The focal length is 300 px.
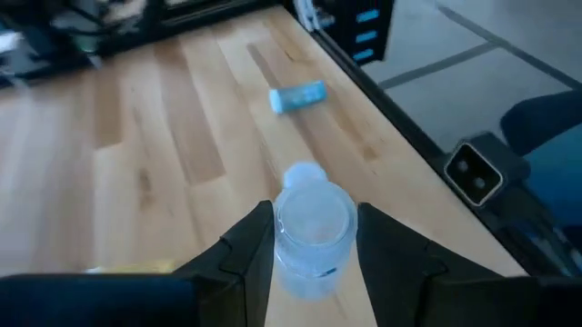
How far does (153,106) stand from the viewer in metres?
0.373

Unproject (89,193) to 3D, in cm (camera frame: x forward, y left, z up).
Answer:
(30.0, 20.9, -2.9)

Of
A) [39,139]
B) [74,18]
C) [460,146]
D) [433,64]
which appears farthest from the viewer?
[433,64]

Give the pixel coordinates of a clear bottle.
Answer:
(314, 227)

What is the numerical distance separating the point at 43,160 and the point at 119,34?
224mm

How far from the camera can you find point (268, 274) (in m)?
0.087

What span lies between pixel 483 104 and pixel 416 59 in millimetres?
442

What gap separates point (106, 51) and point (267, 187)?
14.45 inches

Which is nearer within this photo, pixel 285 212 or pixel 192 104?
pixel 285 212

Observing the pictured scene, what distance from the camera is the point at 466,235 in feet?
0.782

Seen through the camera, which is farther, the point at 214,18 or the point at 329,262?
the point at 214,18

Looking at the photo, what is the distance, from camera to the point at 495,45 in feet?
5.327

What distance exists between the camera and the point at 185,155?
0.318 m

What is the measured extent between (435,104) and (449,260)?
1.510 m

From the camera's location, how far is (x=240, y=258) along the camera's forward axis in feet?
0.212

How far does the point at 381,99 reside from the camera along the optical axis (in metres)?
0.339

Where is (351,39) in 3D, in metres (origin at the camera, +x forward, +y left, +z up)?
(0.587, -0.117, 0.253)

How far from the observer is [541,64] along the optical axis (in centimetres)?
149.4
